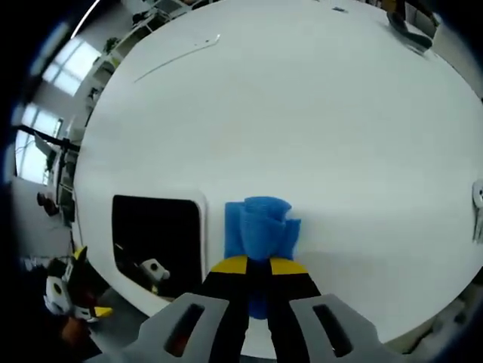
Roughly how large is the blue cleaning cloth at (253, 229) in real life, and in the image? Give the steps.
True span ≈ 5.6 cm
Opposite edges: (225, 229), (299, 229)
Span in the image = 299 - 225 = 74 px
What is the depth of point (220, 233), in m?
0.173
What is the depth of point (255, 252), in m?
0.101
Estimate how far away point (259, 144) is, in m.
0.179
